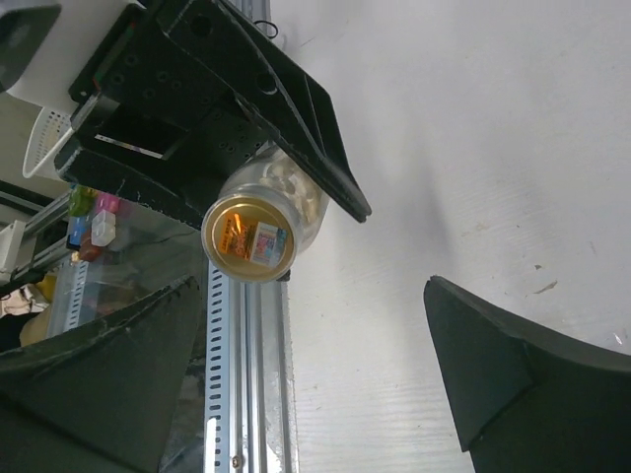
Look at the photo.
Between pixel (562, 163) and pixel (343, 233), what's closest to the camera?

pixel (562, 163)

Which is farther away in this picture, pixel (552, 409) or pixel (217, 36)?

pixel (217, 36)

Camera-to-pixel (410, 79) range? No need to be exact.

40 cm

